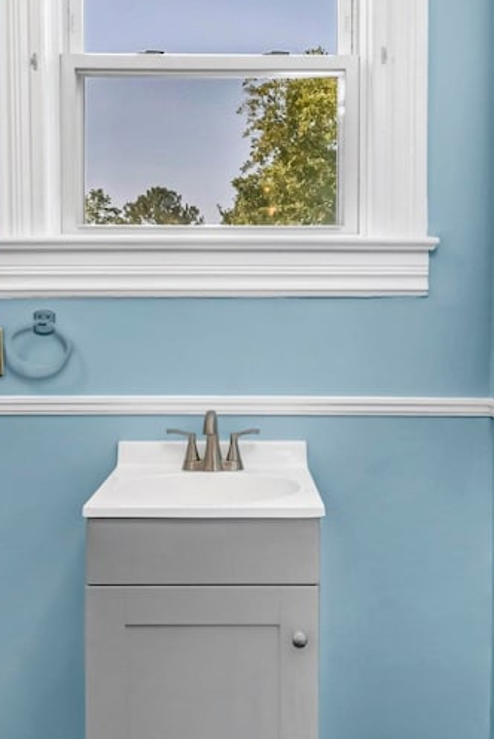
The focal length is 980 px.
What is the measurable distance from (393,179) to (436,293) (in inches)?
11.6

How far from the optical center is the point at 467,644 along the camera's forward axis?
7.97 ft

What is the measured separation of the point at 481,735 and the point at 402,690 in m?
0.22

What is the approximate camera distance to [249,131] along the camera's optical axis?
95.7 inches

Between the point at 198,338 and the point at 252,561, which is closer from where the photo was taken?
the point at 252,561

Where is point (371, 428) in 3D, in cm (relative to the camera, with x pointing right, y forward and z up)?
(30, 241, -14)

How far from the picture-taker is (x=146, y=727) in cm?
193

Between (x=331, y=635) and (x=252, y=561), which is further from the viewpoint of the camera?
(x=331, y=635)

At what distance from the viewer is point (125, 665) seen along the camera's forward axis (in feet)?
6.32

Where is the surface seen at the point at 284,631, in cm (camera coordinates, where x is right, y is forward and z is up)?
(7, 193, -51)

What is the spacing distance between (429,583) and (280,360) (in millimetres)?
653

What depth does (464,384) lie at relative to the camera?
7.88 ft

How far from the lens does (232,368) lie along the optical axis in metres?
2.39

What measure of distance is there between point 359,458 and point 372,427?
0.08m

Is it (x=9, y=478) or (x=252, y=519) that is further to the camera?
(x=9, y=478)

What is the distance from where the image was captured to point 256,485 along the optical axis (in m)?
2.25

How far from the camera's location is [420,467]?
7.91 feet

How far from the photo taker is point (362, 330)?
2389 millimetres

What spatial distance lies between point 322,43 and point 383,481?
1.09 metres

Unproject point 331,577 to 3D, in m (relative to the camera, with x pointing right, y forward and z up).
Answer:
(0.20, 2.43, -0.51)

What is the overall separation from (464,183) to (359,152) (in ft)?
0.87
